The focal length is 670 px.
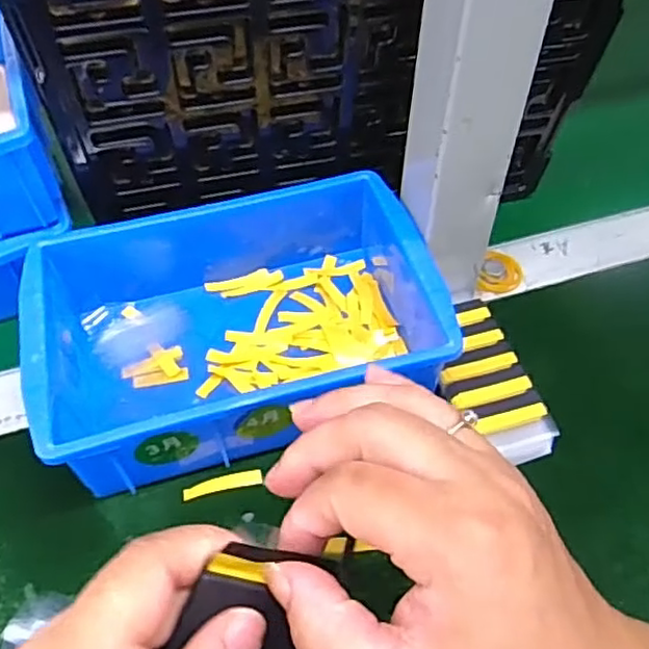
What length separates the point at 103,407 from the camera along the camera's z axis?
1.189 ft

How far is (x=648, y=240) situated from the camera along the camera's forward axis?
44.1cm

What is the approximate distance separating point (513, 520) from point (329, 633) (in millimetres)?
59

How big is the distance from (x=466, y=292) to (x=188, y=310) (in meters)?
0.164

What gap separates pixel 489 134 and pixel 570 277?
15.0 centimetres

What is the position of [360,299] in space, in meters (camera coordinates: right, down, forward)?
(0.021, -0.015, 0.395)

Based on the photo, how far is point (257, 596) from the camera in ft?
0.676

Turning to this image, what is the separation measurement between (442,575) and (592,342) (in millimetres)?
260

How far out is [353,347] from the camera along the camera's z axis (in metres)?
0.372

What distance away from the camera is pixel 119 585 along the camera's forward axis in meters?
0.183

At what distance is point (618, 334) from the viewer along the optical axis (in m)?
0.391

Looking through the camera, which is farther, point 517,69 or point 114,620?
point 517,69

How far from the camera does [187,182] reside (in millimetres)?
380

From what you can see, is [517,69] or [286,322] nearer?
[517,69]

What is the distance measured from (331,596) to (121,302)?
0.259 meters

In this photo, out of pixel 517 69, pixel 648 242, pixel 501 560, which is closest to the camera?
pixel 501 560

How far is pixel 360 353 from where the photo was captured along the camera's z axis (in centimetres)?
36.9

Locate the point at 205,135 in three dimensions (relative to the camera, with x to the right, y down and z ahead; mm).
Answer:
(-64, -101, 359)

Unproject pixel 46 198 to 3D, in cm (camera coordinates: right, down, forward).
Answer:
(-14.5, -6.6, 35.5)

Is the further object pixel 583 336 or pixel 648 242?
pixel 648 242

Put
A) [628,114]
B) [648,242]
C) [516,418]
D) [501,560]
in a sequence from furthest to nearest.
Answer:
[628,114] > [648,242] > [516,418] > [501,560]

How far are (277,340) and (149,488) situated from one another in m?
0.104

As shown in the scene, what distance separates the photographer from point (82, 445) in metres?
0.287
